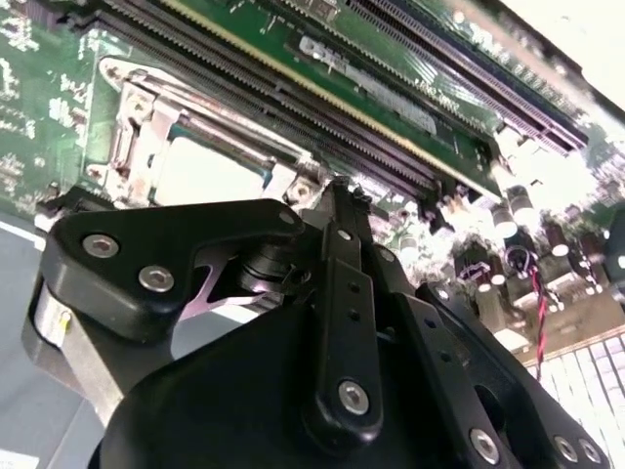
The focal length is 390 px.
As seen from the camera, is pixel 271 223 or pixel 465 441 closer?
pixel 465 441

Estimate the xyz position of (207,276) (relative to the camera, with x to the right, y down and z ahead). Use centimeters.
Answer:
(-2.6, 1.1, 9.6)

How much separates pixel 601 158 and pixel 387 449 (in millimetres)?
132

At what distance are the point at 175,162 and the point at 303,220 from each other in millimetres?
64

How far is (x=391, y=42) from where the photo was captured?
118mm

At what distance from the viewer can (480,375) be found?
0.316 feet

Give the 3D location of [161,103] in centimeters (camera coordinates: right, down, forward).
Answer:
(-5.4, -4.7, 13.9)

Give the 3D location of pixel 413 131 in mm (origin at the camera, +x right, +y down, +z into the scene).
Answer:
(29, -29, 111)

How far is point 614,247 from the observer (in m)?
0.156

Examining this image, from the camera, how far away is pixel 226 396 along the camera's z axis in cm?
6.1

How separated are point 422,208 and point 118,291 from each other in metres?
0.117

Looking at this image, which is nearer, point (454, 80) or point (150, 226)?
point (150, 226)

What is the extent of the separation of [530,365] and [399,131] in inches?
5.36

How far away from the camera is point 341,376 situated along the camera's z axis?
0.065 meters

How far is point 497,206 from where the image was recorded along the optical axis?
158 mm

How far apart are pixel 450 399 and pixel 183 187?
0.132 meters

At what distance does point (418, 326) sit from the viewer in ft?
0.287

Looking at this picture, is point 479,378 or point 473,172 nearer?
point 479,378

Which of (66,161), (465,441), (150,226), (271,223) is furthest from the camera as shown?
(66,161)

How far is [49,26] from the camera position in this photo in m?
0.109

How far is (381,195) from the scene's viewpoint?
0.163 m

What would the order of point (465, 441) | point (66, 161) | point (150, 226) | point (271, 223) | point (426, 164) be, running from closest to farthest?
1. point (465, 441)
2. point (150, 226)
3. point (271, 223)
4. point (426, 164)
5. point (66, 161)

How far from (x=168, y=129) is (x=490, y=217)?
0.442ft
